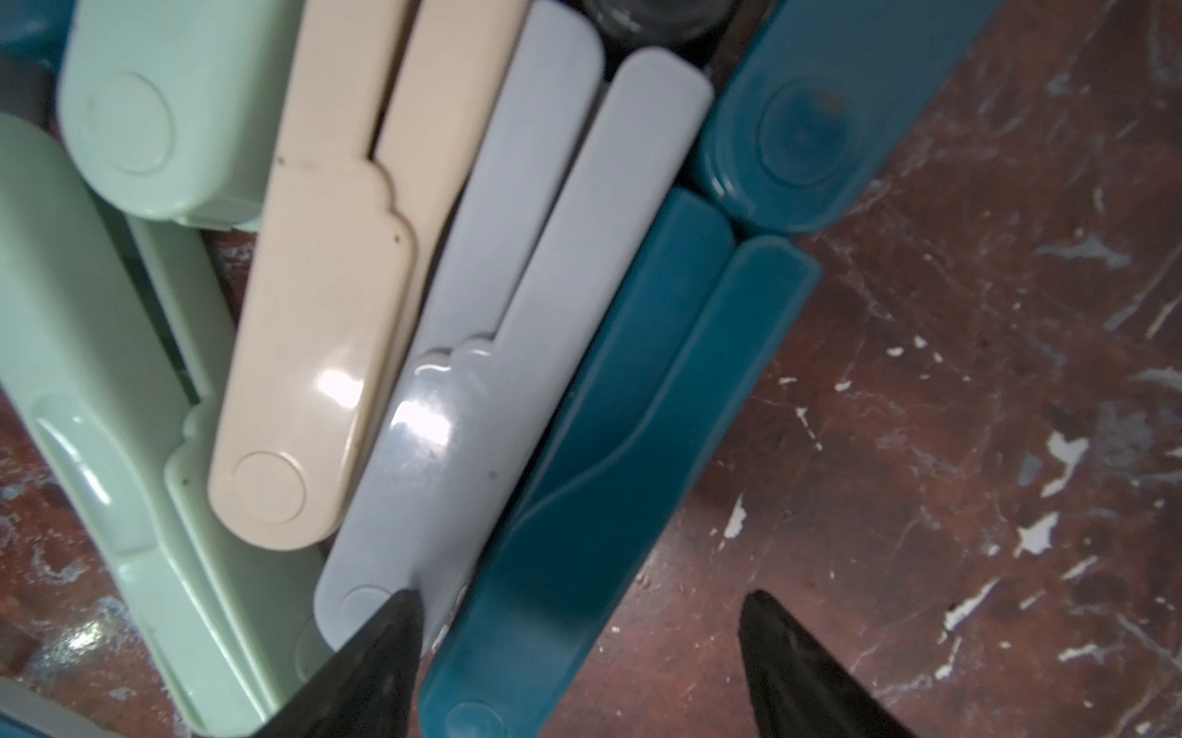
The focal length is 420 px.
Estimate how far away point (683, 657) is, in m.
0.13
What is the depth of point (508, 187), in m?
0.08
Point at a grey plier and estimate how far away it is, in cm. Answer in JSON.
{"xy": [460, 383], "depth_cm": 8.6}
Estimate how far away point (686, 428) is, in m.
0.08
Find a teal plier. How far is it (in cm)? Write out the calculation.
Position in the image: (595, 448)
Opposite edges: (540, 454), (667, 521)
Size in the image = √((667 - 540)² + (521 - 454)²) = 144 px
Real size ≈ 3.0 cm
Depth = focal length · real size / size in the image = 420 · 3.0 / 144 = 8.8 cm
